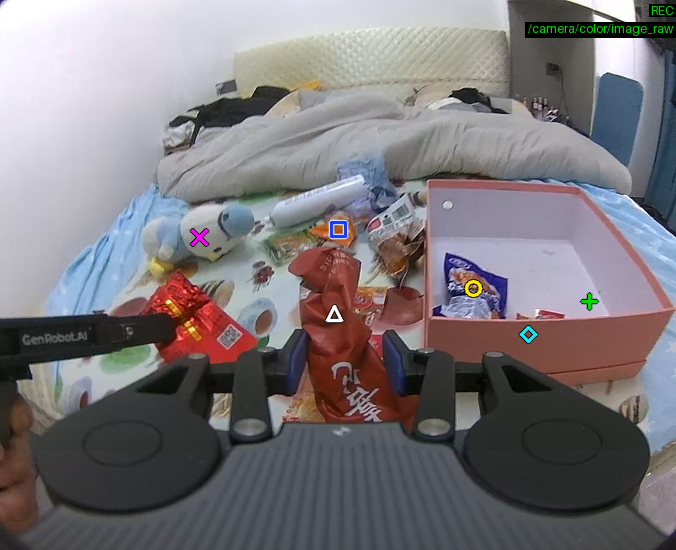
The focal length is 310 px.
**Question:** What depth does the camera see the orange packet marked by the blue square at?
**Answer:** 58.3cm or so.

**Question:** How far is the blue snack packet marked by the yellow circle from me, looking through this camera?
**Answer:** 41.9cm.

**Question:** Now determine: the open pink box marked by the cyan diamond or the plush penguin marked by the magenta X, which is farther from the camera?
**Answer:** The plush penguin is more distant.

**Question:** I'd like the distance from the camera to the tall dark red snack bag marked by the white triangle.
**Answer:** 14.3cm from the camera.

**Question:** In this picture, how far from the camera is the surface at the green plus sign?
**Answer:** Estimated at 38.1cm.

